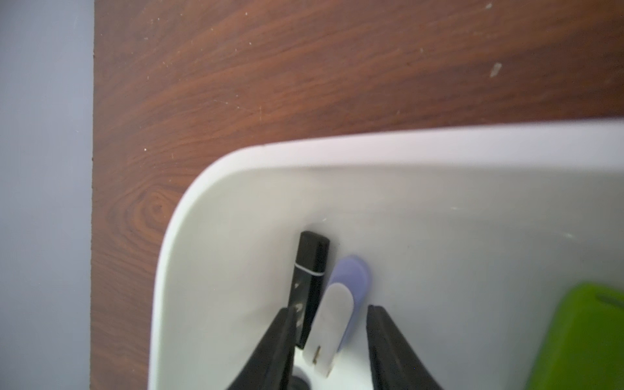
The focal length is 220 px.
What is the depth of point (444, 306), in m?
0.09
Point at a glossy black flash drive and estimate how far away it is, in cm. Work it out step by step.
Position in the image: (310, 262)
Edges: (297, 345), (315, 233)
Size in pixels = √((315 - 297)² + (345 - 233)²) = 113 px
True size ≈ 5.7 cm
Distance from the camera = focal length × true size / size in pixels = 220 × 5.7 / 113 = 11.1 cm
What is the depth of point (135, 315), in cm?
23.5
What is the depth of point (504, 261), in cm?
8.5
